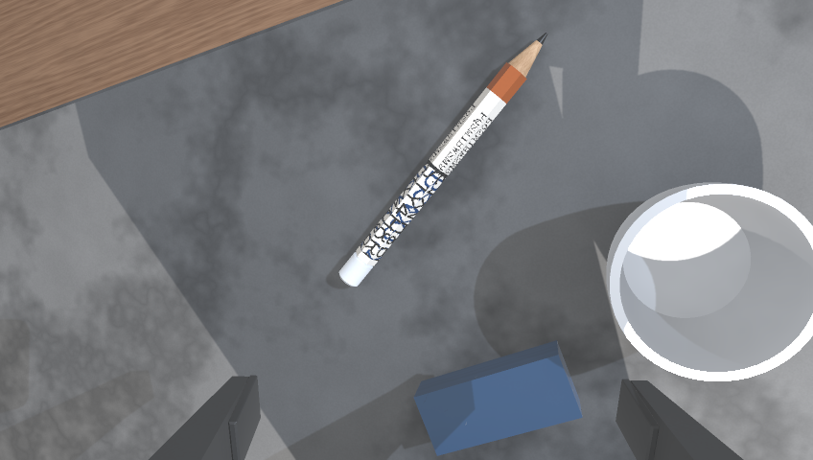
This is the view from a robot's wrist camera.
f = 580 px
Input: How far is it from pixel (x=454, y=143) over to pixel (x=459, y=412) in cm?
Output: 11
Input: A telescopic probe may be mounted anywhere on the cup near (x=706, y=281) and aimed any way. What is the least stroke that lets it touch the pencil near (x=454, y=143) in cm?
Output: 6
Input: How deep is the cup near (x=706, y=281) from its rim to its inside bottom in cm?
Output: 4
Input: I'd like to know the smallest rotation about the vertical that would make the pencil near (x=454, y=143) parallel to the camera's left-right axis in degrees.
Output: 51
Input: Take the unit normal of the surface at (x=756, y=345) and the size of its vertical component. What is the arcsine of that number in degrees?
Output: 4
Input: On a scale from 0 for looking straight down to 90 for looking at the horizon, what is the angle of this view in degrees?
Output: 15
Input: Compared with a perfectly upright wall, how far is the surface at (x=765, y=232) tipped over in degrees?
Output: 14
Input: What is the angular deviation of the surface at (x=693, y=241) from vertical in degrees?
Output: 90
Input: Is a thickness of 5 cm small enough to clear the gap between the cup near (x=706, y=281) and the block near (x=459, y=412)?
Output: no
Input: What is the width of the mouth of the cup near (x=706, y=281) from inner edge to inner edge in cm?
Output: 6
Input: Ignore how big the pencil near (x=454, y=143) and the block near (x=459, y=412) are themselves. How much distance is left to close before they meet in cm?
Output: 5
